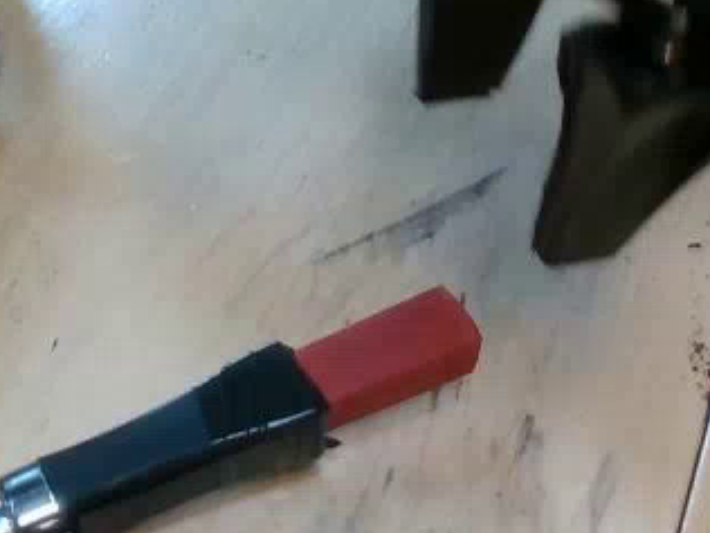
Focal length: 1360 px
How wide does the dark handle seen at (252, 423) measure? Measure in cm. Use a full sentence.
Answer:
The width across the dark handle seen at (252, 423) works out to 2.4 centimetres.
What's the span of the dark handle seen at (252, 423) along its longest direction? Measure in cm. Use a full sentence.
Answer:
Physically, the dark handle seen at (252, 423) is about 7.0 centimetres in length.
